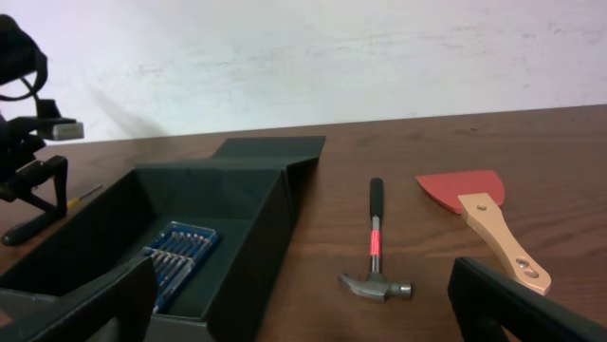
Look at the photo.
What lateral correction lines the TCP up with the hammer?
Right 6.5 cm.
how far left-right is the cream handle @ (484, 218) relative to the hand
Right 18.8 cm.
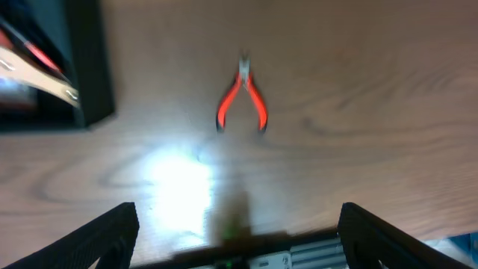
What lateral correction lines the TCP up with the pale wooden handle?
Left 24.9 cm.
